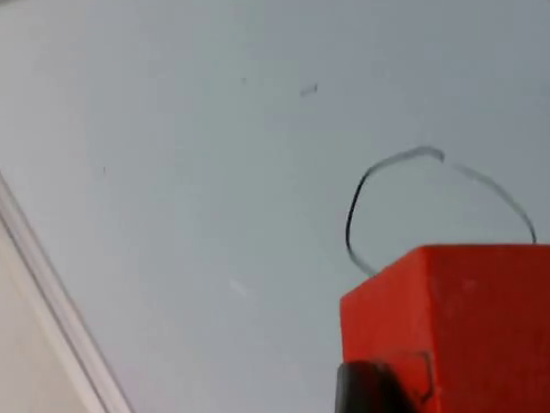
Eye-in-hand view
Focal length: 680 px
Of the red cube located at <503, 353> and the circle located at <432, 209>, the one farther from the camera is the circle.
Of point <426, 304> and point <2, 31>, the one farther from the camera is point <2, 31>.
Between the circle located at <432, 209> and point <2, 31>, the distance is 27.2 cm.
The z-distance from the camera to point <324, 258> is 36.7 cm.
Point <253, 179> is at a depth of 38.3 cm.
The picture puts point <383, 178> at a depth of 39.0 cm.
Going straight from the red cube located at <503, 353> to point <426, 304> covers 1.2 cm.
